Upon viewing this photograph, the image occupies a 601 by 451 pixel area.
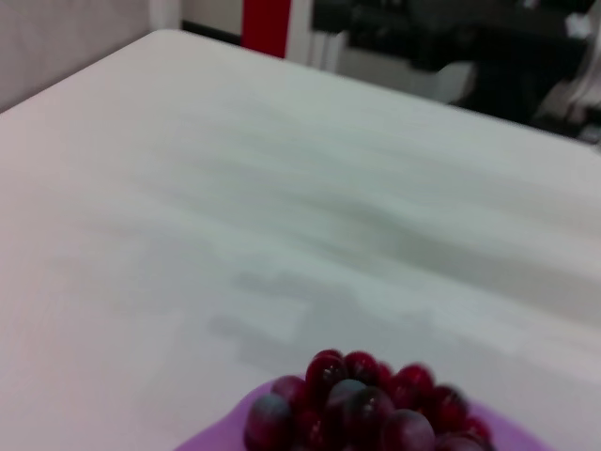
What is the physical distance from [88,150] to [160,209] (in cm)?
9.9

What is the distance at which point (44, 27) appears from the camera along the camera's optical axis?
1.742ft

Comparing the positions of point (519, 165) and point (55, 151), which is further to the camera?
point (519, 165)

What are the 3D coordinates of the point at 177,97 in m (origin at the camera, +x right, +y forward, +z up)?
(-0.117, 0.573, 0.131)

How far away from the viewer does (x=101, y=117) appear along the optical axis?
52.5cm

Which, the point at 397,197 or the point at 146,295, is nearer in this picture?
the point at 146,295

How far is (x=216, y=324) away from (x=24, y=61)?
13.05 inches

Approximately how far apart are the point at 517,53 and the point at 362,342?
19.0 cm

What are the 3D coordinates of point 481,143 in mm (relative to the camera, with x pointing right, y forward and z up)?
(186, 573, 84)

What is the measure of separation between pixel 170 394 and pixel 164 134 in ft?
0.89

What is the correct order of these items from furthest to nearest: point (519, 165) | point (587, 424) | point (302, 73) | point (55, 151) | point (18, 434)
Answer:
point (302, 73), point (519, 165), point (55, 151), point (587, 424), point (18, 434)

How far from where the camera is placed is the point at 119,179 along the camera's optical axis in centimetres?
45.6

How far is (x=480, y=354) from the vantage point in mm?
362

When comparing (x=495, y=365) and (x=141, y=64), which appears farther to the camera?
(x=141, y=64)

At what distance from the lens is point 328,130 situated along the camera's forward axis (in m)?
0.56

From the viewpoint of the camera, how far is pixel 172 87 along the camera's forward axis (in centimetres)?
58.7

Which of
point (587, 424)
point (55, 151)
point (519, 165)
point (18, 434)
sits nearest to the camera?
point (18, 434)

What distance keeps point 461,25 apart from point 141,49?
1.393 ft

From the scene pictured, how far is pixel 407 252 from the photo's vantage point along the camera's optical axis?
0.43 metres

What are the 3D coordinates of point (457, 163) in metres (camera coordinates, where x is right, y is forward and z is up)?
(0.153, 0.539, 0.061)

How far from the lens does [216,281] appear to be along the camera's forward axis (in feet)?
1.26

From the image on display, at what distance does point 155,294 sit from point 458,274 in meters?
0.21

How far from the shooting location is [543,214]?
49.2cm
